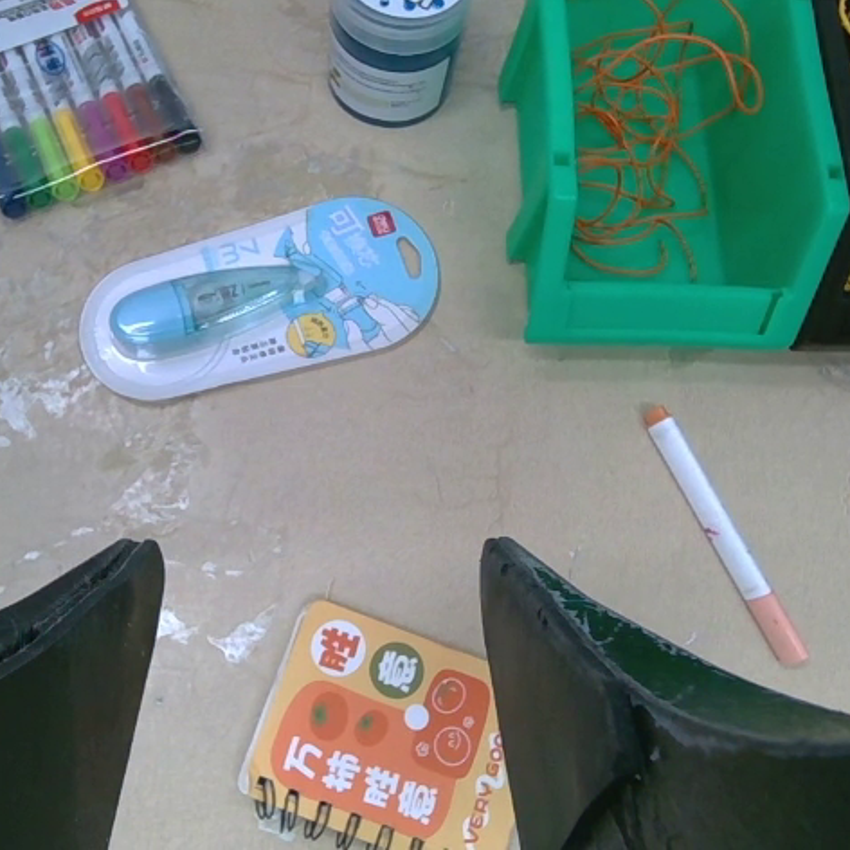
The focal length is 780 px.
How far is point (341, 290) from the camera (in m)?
0.36
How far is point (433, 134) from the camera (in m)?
0.39
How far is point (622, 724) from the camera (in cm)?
7.3
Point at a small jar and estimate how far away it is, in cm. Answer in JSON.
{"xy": [397, 22], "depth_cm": 33.1}
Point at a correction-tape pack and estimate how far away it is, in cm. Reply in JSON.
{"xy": [298, 292], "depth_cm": 35.4}
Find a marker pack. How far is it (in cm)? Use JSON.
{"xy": [74, 110], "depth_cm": 37.1}
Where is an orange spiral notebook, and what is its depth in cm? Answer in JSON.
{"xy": [377, 768], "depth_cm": 30.1}
